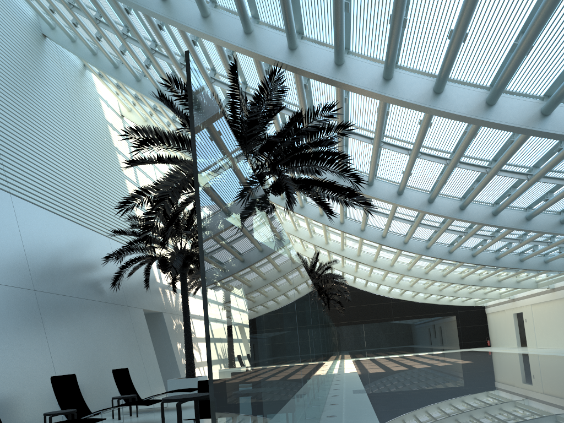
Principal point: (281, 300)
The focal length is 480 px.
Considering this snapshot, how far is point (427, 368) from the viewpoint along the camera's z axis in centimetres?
1975

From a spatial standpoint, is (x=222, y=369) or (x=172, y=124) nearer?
(x=222, y=369)

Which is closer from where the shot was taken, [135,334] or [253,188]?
[253,188]

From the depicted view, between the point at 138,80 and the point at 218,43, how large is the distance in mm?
7868

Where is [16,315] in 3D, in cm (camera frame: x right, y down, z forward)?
(-585, 33, 1056)

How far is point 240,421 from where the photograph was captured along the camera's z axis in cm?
241

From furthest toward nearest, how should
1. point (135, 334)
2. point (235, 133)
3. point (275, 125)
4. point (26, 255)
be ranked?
point (135, 334) → point (275, 125) → point (26, 255) → point (235, 133)

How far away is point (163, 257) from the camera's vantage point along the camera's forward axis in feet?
50.4

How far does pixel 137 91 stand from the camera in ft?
53.5

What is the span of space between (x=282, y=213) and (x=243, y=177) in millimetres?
24060

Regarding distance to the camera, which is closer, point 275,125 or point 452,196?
point 275,125

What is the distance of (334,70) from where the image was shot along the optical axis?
9069 mm

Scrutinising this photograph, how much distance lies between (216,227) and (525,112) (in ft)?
27.4

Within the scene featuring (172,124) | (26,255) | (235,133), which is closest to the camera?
(235,133)

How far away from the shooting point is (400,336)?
123 feet

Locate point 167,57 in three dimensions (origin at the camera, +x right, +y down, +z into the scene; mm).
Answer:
(-3108, -6585, 12997)

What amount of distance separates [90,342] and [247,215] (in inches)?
450

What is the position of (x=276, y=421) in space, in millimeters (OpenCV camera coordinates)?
(-39, 893, 3549)

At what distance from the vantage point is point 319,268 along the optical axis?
29530mm

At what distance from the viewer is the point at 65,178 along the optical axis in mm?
15011

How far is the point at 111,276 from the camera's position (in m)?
16.0

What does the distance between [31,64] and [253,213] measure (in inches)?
621

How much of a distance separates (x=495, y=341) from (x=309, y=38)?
106 ft
